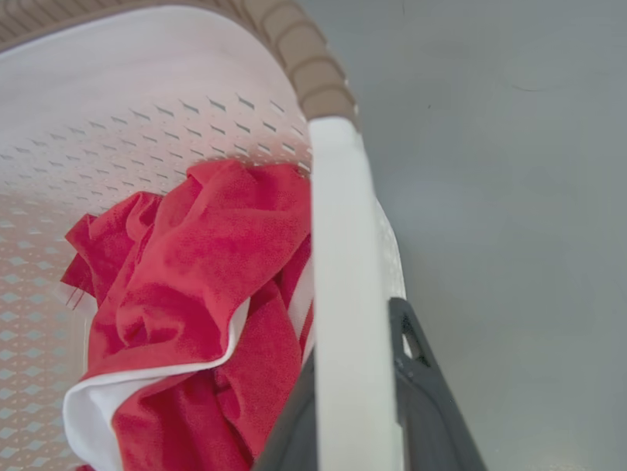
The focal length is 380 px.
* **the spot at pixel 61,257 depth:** 28 centimetres
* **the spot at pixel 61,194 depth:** 25 centimetres
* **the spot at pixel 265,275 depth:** 17 centimetres
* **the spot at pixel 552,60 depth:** 20 centimetres
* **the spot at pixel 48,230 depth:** 27 centimetres
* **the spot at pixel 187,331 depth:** 16 centimetres
